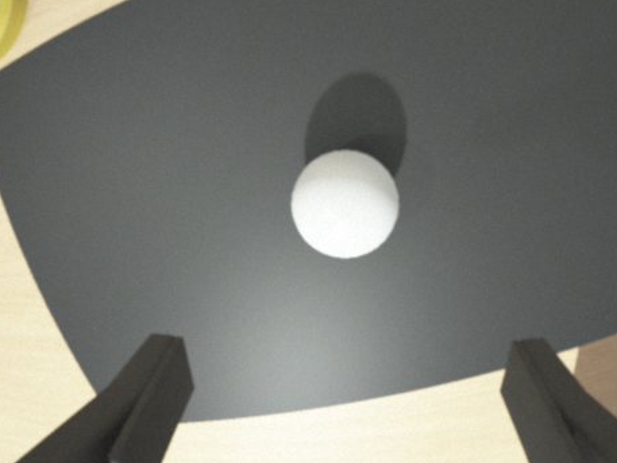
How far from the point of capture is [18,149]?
26.4 cm

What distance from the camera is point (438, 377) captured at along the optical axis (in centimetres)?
29.7

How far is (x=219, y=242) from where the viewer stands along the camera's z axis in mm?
274

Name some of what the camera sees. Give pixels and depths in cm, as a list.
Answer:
- ball [344, 203]: 20.0 cm

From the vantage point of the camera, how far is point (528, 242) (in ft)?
0.837

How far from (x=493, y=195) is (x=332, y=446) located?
240 mm

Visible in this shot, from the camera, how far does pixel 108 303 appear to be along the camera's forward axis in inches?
11.82

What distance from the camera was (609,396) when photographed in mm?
1223

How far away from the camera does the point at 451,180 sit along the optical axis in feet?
0.808

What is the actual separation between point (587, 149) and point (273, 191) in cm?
20.3

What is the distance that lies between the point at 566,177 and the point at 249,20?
0.713ft

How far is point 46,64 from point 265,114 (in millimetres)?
162

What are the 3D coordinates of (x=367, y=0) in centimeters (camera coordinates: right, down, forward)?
(3.1, -12.9, 21.5)

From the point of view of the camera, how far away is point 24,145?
26.3 cm

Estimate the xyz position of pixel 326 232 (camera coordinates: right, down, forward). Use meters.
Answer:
(0.008, 0.001, 0.207)
